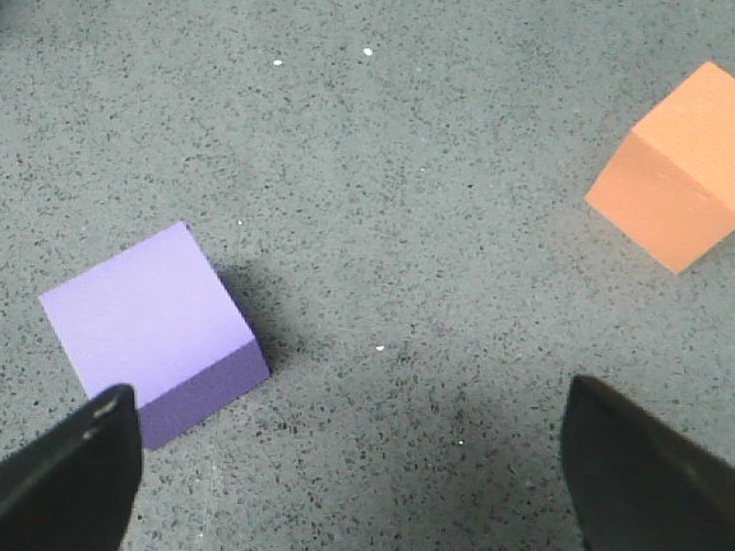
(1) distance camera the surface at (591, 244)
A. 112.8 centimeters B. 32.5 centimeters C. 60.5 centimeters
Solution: B.
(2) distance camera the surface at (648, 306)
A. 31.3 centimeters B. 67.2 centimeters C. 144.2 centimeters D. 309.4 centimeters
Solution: A.
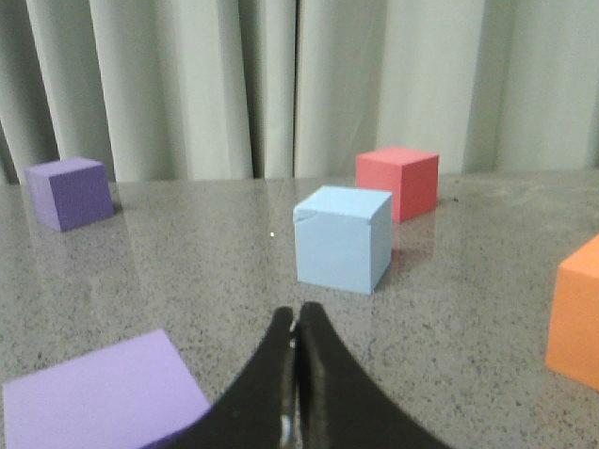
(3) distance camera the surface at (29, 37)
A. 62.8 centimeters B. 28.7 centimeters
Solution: A.
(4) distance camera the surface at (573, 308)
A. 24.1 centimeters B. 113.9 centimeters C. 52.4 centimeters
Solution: A.
